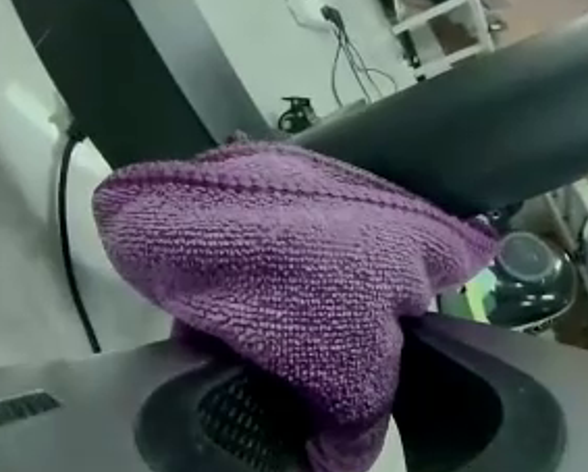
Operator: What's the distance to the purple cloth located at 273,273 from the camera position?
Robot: That's 0.079 metres.
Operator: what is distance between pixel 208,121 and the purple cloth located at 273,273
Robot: It's about 0.060 metres.
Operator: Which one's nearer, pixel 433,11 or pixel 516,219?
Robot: I'd say pixel 516,219.
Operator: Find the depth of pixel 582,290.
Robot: Roughly 1.202 metres from the viewpoint.
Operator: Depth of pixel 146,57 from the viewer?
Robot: Close to 0.093 metres.
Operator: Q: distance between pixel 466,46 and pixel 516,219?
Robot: They're about 2.299 metres apart.
